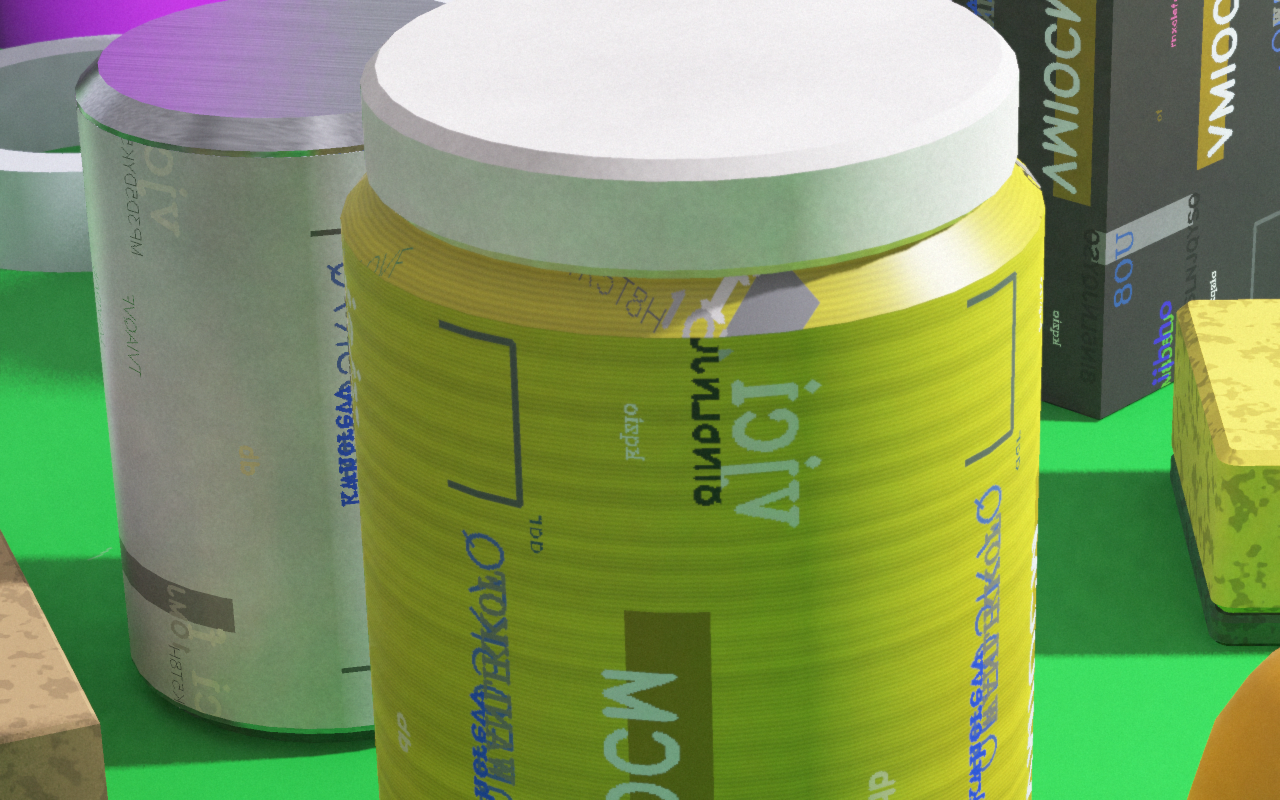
Out of the spot at pixel (878, 594) and the spot at pixel (121, 674), which is closer in? Tell me briefly.
The spot at pixel (878, 594), by the look of it.
What's the depth of the spot at pixel (532, 738) in this frame (mm)? Tell me briefly.
The spot at pixel (532, 738) sits about 420 millimeters away.
Pick the nearer of the spot at pixel (734, 645) and the spot at pixel (1047, 784). Tell me briefly.
The spot at pixel (734, 645) is nearer the lens.
Next, the distance between the spot at pixel (1047, 784) and the spot at pixel (878, 594). I need it in mm. Tell me briefly.
Close to 144 millimeters.
Work out how far the spot at pixel (184, 82) is from the camera's viewpoint. I need it in mm. Tell me briefly.
The depth is 537 millimeters.
What distance separates the spot at pixel (1213, 589) from the camera (mm)? Tell me briefly.
The camera is 584 millimeters from the spot at pixel (1213, 589).
